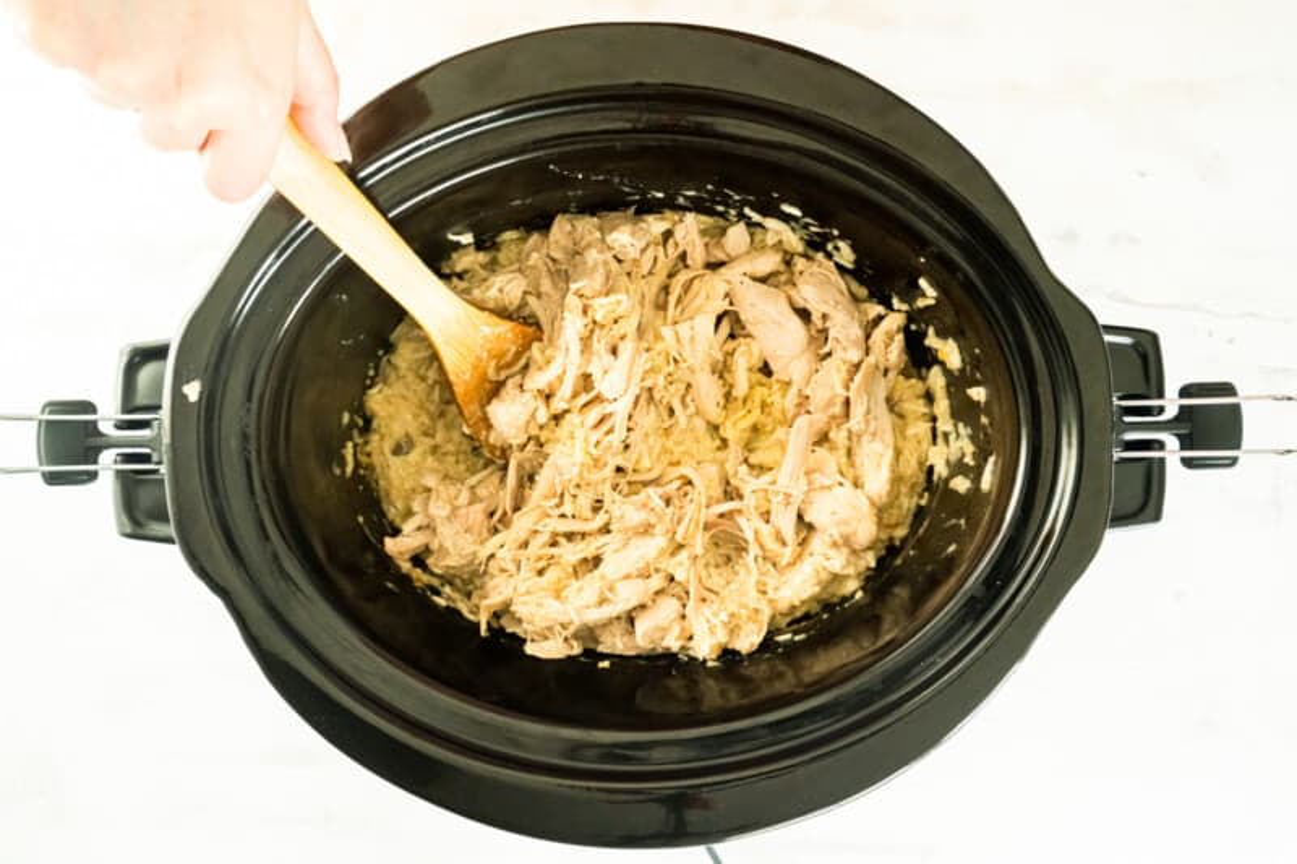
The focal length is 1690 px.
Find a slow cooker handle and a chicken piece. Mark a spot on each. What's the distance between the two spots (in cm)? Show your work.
Slow cooker handle: pixel (1156, 427), depth ≈ 61.1 cm
Chicken piece: pixel (871, 433), depth ≈ 65.4 cm
Gap across the image ≈ 9.8 cm
Depth gap = 65.4 − 61.1 = 4.3 cm
Straight-line distance = √(gap across the image² + depth gap²) = √(9.8² + 4.3²) = 10.7 cm
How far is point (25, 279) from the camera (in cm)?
75.5
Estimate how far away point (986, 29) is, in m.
0.73
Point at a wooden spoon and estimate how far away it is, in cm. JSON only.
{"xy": [404, 279], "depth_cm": 60.7}
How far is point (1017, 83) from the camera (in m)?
0.73
